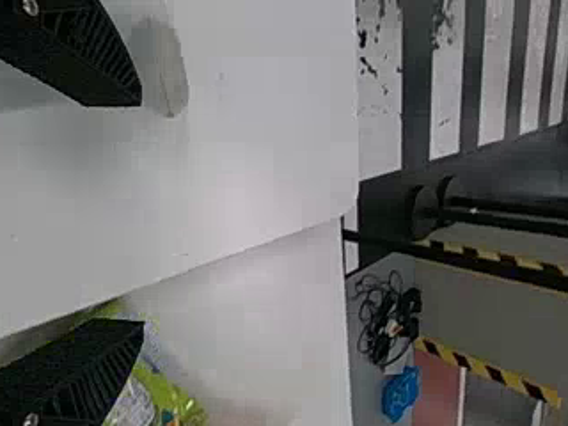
closer to viewer pixel x=480, y=93 vs pixel x=229, y=130 ... Pixel x=229, y=130.
sensor-to-pixel x=425, y=228 distance ... 7.4 ft.
farther from camera (pixel x=441, y=45 vs pixel x=567, y=228) ... Pixel x=441, y=45.
depth to pixel x=139, y=57 ... 1.0 ft.
pixel x=249, y=370 z distance from camera ... 1.6 ft.
pixel x=229, y=130 / pixel x=480, y=93 distance ... 9.0 ft.
